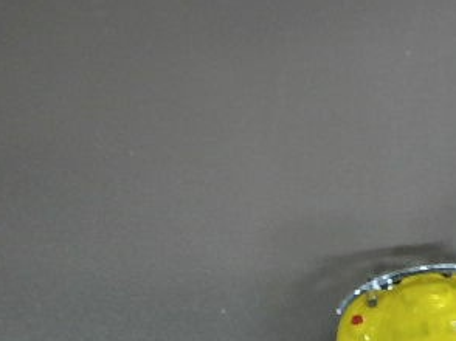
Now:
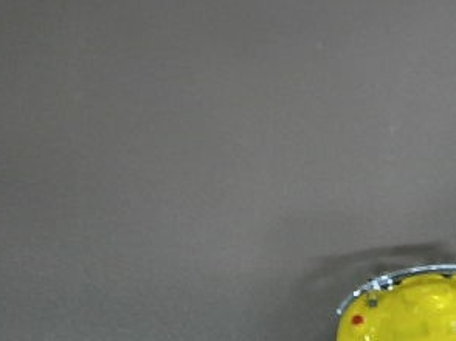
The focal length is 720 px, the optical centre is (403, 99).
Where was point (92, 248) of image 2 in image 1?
[116, 156]
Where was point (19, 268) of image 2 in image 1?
[45, 174]
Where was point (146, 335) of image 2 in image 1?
[169, 240]
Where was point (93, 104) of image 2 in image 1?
[118, 17]
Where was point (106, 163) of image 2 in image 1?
[130, 74]
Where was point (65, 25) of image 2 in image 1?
out of view
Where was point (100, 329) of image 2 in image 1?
[123, 233]
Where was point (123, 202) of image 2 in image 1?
[147, 111]
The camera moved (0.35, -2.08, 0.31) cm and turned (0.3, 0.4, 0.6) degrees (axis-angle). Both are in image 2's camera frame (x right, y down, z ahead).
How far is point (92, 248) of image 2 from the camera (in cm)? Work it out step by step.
Match in image 1: (116, 156)
Lens distortion: small
Corrected for the turn = (116, 156) rotated by (-0.3, -0.4, -0.6) degrees = (111, 163)
Parallax in y = 163 - 248 = -85 px
Pixels from centre = 163 - 99 = 64 px
Depth = (focal length · move down - pixels from centre · move ahead) / parallax = (720 · (-2.08) - 64 · 0.31) / (-85) = (-1497.6 - 19.84) / (-85) = -1517.44 / (-85) = 17.9 cm
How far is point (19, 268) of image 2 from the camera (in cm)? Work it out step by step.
Match in image 1: (45, 174)
Lens distortion: small
Corrected for the turn = (45, 174) rotated by (-0.3, -0.4, -0.6) degrees = (39, 182)
Parallax in y = 182 - 268 = -86 px
Pixels from centre = 182 - 99 = 83 px
Depth = (focal length · move down - pixels from centre · move ahead) / parallax = (720 · (-2.08) - 83 · 0.31) / (-86) = (-1497.6 - 25.73) / (-86) = -1523.33 / (-86) = 17.7 cm
